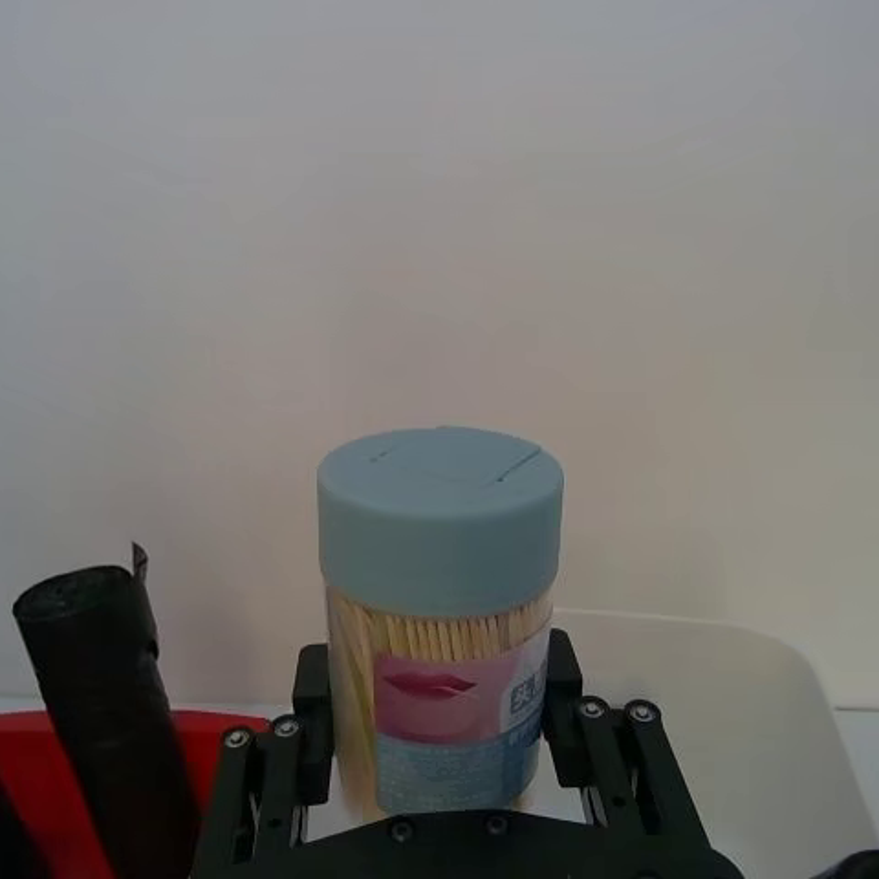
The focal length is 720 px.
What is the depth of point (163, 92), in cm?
31.2
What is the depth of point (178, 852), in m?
0.33
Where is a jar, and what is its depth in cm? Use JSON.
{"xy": [440, 520], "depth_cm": 11.1}
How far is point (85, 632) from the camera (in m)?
0.28
